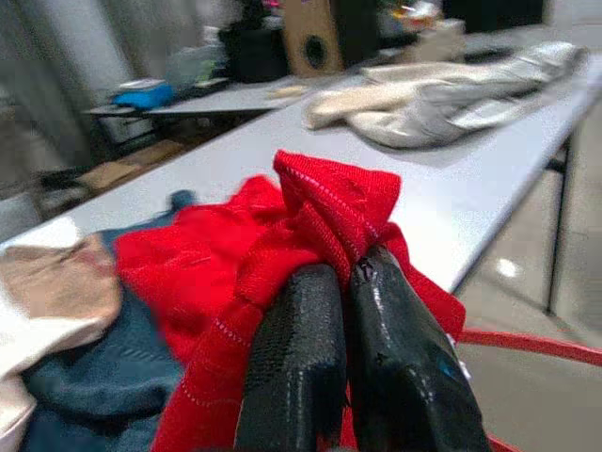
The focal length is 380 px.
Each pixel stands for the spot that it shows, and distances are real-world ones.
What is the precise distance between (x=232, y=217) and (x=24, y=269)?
202mm

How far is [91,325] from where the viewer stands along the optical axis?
269 millimetres

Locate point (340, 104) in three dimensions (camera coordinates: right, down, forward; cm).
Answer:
(6.9, -23.6, 73.4)

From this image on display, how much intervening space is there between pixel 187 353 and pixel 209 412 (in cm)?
18.0

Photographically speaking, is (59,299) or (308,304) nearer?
(308,304)

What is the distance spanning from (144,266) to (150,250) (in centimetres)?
2.0

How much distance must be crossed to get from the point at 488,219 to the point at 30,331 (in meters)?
0.40

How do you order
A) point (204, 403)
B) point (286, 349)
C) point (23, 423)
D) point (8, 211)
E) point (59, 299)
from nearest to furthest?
1. point (286, 349)
2. point (204, 403)
3. point (23, 423)
4. point (59, 299)
5. point (8, 211)

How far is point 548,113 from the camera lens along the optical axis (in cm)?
56.1

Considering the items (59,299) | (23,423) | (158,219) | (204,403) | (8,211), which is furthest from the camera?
(8,211)

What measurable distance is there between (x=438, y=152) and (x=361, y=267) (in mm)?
501

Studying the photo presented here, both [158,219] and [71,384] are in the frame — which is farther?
[158,219]

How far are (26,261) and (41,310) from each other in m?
0.09

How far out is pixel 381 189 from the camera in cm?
9.7

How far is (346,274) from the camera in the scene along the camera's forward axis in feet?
0.25

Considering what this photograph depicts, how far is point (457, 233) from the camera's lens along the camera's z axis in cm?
37.3

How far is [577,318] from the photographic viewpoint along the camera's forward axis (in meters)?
0.96

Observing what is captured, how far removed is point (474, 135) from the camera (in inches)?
21.66

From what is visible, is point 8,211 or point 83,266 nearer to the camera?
point 83,266

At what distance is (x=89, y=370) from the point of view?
254 mm

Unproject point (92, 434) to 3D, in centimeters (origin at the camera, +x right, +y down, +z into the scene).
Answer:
(-12.9, 12.6, 23.3)

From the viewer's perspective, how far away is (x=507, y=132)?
535mm

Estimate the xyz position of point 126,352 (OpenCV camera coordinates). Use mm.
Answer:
(-124, 88, 268)
